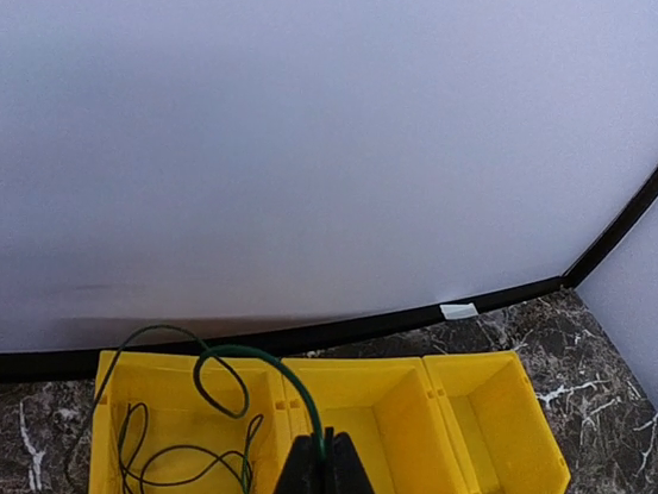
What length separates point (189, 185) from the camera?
23.3cm

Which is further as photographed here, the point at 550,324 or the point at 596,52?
the point at 550,324

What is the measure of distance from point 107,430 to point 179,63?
0.20m

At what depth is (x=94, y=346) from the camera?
0.31 meters

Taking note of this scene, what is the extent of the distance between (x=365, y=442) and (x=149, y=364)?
0.20 metres

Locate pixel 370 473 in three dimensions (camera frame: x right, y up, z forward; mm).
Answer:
(36, -191, 309)

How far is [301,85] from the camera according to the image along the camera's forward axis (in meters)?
0.21

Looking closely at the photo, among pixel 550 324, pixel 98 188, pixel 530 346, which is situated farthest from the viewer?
pixel 550 324

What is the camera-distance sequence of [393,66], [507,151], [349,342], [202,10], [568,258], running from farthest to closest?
1. [568,258]
2. [349,342]
3. [507,151]
4. [393,66]
5. [202,10]

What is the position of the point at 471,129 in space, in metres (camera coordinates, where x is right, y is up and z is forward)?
(0.112, 0.091, 0.297)

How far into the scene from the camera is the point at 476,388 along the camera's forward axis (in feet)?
1.29

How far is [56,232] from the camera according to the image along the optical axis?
0.698 ft

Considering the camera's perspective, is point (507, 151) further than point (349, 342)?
No

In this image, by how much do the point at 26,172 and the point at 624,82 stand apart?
1.722 feet

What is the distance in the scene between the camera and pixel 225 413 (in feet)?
0.93

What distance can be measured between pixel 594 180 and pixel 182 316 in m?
0.53

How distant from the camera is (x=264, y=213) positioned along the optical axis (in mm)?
277

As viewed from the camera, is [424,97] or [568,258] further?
[568,258]

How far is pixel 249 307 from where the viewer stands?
35.6 cm

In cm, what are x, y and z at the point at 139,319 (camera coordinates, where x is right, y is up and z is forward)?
(-15.4, -6.0, 30.7)

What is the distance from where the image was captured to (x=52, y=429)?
235mm

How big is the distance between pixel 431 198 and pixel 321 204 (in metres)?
0.11

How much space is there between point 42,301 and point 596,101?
20.80 inches
